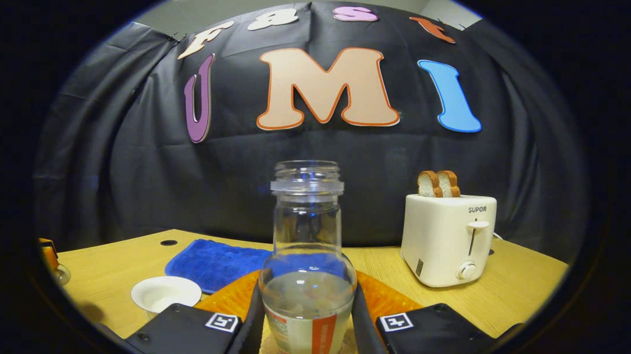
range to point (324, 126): 49.2 cm.
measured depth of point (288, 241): 9.9 cm.
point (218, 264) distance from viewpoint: 26.4 cm.
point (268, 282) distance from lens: 9.2 cm.
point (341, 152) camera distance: 48.7 cm.
